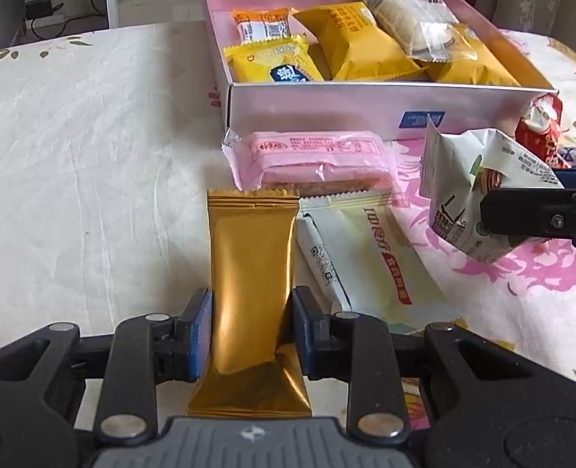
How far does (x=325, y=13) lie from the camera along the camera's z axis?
30.4 centimetres

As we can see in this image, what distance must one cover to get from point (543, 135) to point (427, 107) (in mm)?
87

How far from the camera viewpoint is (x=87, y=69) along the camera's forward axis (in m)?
0.29

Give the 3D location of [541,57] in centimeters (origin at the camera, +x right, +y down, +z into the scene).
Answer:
(30.9, -20.2, 42.9)

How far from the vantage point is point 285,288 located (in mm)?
156

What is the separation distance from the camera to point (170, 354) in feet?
0.33

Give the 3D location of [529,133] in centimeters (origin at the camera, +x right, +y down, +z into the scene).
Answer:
(16.7, -6.5, 26.1)

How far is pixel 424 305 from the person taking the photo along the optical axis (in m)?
0.20

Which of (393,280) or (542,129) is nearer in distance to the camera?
(393,280)

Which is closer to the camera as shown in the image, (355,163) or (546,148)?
(355,163)

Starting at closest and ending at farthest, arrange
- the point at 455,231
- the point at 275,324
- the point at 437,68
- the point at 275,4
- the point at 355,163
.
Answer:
the point at 275,324 → the point at 455,231 → the point at 355,163 → the point at 437,68 → the point at 275,4

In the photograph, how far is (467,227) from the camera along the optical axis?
174 mm

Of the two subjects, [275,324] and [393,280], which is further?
[393,280]

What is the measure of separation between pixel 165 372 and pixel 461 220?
0.433 feet

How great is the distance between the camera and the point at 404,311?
19.7 cm

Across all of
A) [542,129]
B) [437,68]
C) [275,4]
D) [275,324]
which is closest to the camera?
[275,324]

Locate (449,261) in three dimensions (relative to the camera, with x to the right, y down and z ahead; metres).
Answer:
(0.089, 0.016, 0.229)

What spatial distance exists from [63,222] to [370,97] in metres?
0.19

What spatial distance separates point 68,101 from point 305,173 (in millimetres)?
175

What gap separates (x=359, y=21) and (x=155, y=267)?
22.6cm

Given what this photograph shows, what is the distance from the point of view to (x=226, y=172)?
246 millimetres

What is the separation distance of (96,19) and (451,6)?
0.92 metres

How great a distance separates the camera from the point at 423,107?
0.26m
